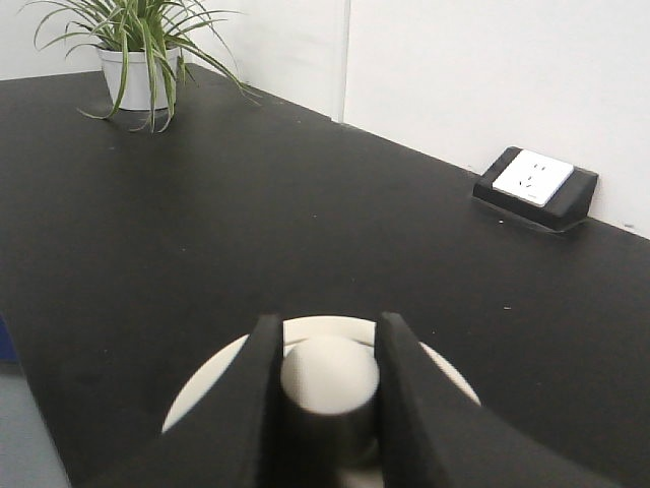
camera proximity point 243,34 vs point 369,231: point 369,231
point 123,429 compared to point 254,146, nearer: point 123,429
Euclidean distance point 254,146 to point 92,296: 20 in
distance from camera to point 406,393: 3 in
